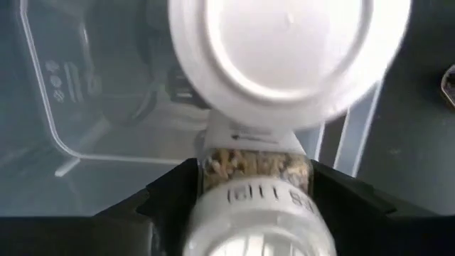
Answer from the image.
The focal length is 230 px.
fingers to the white-lidded jar located at (256,167) how far
Measure in cm.

3.1 centimetres.

